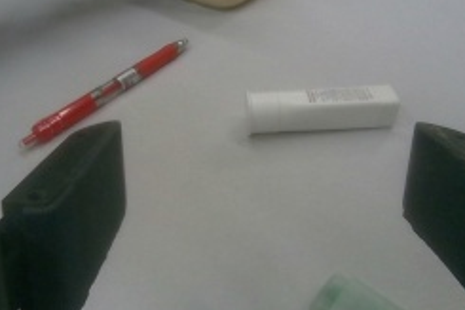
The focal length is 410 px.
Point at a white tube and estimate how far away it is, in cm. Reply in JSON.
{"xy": [323, 109], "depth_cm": 23.9}
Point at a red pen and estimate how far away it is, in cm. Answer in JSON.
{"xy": [67, 116], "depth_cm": 26.7}
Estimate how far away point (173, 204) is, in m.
0.22
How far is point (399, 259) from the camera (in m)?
0.18
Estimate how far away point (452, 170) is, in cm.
8.5
